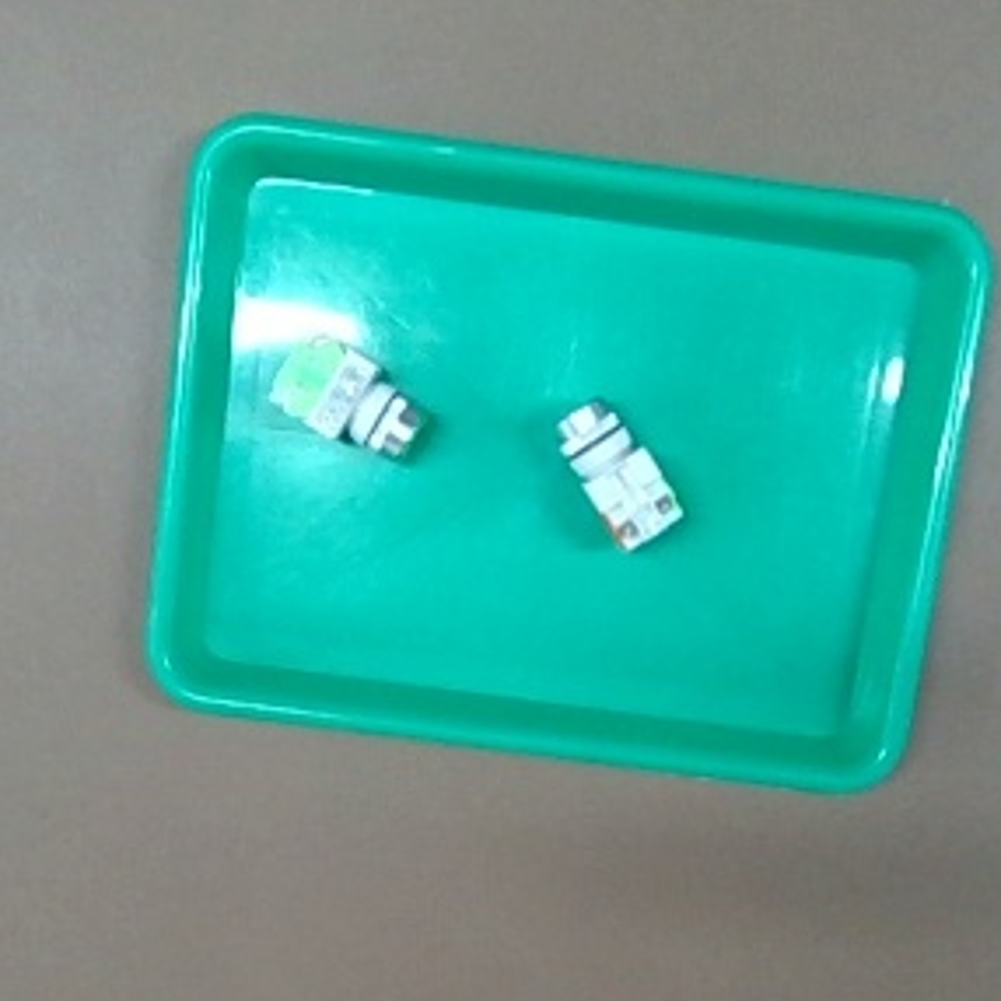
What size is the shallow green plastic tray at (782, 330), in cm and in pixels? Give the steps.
Physical size ≈ 33.5 cm
Opposite edges: (173, 405), (947, 506)
Size in the image = sqrt((947 - 173)^2 + (506 - 405)^2) = 781 px
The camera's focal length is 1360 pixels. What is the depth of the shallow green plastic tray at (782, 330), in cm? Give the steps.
Depth = focal length * physical size / size in the image = 1360 * 33.5 / 781 = 58.3 cm
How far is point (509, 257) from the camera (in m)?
0.59
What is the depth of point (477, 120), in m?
0.58
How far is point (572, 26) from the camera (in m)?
0.57
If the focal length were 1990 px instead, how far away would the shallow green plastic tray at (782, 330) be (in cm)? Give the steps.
Depth = focal length * physical size / size in the image = 1990 * 33.5 / 781 = 85.4 cm
